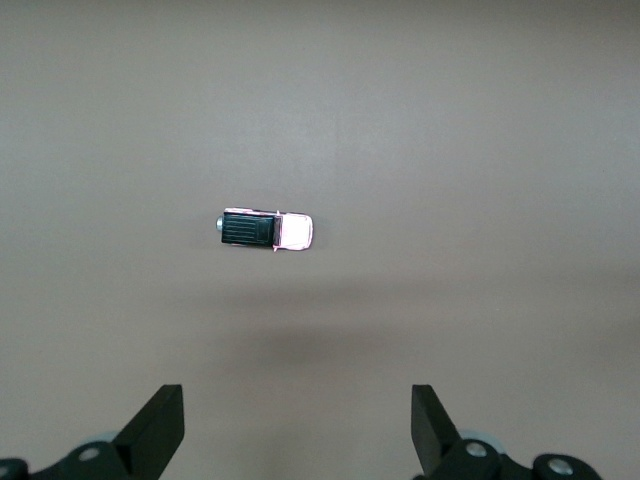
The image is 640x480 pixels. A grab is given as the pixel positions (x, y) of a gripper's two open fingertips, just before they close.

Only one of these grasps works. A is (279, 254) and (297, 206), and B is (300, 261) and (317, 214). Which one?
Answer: A

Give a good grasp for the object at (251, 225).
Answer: [[269, 253], [270, 205]]

